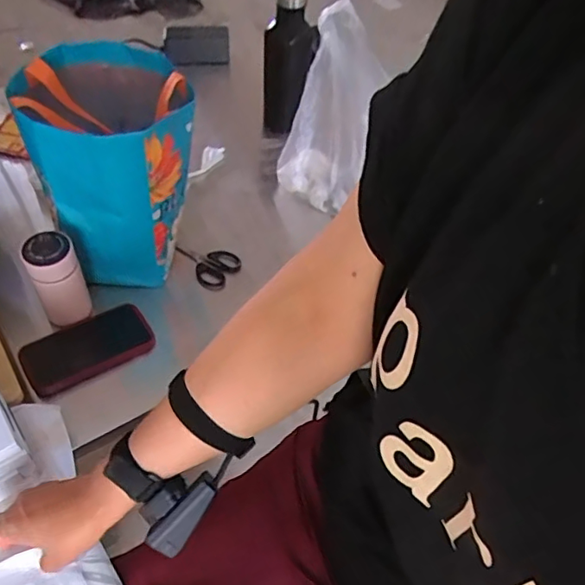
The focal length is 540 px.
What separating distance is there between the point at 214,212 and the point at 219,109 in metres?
0.370

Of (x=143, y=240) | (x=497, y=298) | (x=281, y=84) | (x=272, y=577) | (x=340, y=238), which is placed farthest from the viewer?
(x=281, y=84)

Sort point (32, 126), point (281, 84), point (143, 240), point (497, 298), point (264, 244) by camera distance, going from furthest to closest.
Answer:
point (281, 84)
point (264, 244)
point (143, 240)
point (32, 126)
point (497, 298)

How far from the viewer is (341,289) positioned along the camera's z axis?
35.6 cm

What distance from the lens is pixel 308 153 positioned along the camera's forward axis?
936mm

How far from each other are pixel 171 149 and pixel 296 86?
402mm

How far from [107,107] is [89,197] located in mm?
190

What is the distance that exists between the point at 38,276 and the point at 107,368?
0.146 meters

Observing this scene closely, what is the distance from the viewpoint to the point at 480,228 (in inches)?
9.92

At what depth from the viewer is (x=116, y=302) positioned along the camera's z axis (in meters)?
0.798

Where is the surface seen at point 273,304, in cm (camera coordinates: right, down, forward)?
(-1.5, 1.0, 39.2)

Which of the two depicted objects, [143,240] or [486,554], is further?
[143,240]

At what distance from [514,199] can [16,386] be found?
594 millimetres

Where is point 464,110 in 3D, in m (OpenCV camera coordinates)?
(0.073, -0.077, 0.259)

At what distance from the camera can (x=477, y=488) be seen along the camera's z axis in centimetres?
25.9

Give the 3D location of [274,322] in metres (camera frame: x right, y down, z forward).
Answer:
(-0.014, 0.022, 0.388)

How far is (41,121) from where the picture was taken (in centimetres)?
64.6

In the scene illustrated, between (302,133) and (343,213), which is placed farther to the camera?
(302,133)

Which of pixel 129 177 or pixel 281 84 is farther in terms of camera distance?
pixel 281 84

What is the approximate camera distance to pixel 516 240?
23.4cm

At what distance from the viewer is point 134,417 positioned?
670 millimetres

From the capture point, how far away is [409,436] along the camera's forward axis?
0.974 feet

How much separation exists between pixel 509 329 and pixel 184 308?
0.643 m
